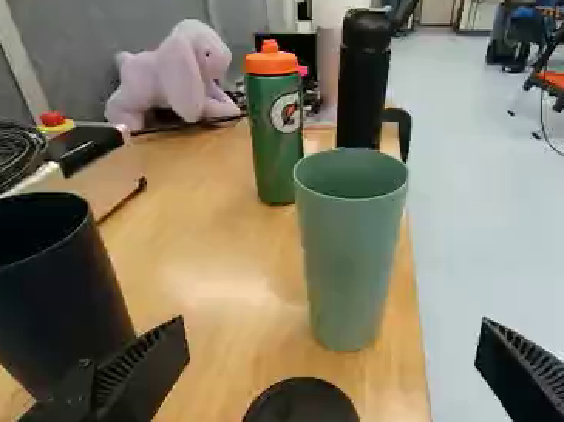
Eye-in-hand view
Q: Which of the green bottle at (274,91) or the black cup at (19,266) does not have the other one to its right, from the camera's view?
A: the green bottle
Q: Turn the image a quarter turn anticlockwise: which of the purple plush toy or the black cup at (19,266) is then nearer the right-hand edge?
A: the black cup
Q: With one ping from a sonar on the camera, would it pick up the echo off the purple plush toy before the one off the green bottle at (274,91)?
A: no
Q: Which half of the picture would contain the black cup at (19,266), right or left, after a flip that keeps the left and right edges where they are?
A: left
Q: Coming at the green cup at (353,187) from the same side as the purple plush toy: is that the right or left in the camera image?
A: left
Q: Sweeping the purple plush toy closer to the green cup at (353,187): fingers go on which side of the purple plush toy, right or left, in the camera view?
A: left
